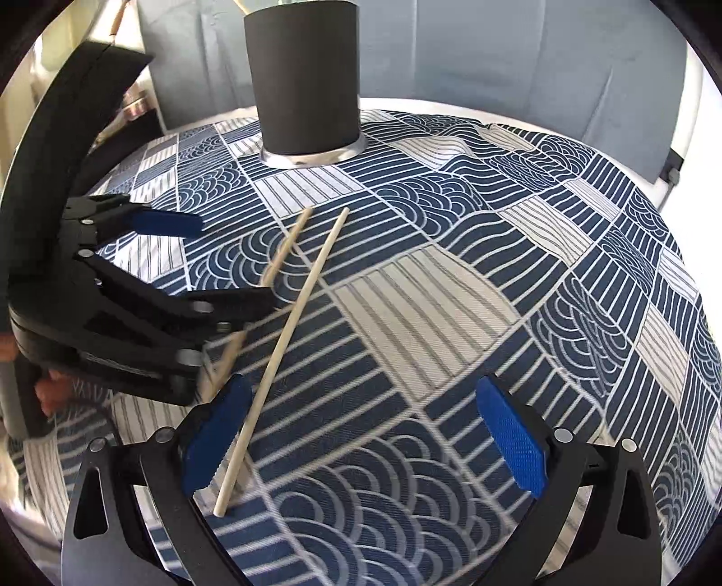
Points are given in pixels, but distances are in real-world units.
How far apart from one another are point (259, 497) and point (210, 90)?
0.656m

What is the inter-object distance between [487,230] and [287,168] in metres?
0.187

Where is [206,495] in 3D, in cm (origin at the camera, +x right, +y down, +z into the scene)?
(-6.7, 8.5, 8.4)

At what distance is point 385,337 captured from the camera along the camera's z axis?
5.16 inches

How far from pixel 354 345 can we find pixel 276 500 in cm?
7.9

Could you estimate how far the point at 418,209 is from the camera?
0.191 metres

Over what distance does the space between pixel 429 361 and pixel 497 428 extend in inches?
1.80

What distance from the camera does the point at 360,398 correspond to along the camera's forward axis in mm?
113

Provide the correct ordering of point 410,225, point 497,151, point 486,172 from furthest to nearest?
point 497,151 → point 486,172 → point 410,225

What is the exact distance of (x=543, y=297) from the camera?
14.3cm

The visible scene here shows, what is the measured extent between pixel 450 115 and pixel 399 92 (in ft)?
0.331

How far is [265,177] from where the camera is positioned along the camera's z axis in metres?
0.229

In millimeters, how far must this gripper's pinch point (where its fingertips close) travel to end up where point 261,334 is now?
55

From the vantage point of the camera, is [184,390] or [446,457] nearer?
[184,390]

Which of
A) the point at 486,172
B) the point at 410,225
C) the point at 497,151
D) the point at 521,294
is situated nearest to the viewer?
the point at 521,294

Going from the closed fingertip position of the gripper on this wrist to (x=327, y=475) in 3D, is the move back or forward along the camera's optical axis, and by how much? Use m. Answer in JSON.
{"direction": "back", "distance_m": 0.036}

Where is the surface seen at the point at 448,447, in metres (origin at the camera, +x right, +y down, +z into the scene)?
(0.037, 0.061, 0.099)

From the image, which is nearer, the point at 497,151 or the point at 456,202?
the point at 456,202

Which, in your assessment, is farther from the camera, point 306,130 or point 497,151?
point 497,151

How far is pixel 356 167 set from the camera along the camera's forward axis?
232 mm

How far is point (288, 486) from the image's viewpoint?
0.090 metres

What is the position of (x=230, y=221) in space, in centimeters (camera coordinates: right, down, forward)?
(-10.0, -6.1, 19.1)

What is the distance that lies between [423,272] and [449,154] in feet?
0.547

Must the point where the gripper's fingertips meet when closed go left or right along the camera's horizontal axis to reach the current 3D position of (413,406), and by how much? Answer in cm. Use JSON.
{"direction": "right", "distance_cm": 2.1}

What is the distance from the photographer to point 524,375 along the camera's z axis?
11.5 cm

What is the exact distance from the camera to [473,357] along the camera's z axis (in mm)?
123

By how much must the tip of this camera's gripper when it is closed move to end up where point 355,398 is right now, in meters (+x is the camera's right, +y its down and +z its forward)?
(-0.003, 0.006, -0.016)
